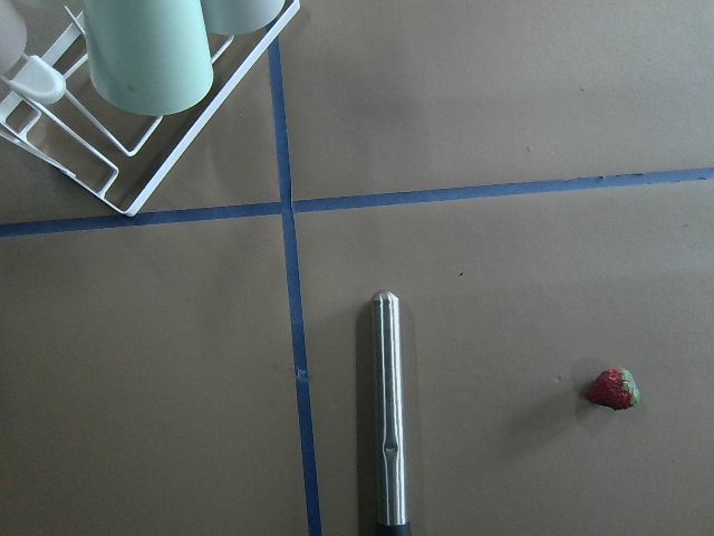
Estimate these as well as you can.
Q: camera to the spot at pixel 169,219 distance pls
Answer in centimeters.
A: Roughly 40.9 centimeters from the viewpoint.
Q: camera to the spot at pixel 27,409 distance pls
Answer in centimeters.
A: Roughly 38.8 centimeters from the viewpoint.
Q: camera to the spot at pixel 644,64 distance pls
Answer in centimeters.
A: Roughly 44.6 centimeters from the viewpoint.
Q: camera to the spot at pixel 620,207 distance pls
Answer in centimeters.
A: Roughly 43.3 centimeters from the viewpoint.
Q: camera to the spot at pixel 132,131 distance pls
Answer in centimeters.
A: Roughly 41.0 centimeters from the viewpoint.
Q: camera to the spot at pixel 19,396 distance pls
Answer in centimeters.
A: Roughly 38.9 centimeters from the viewpoint.
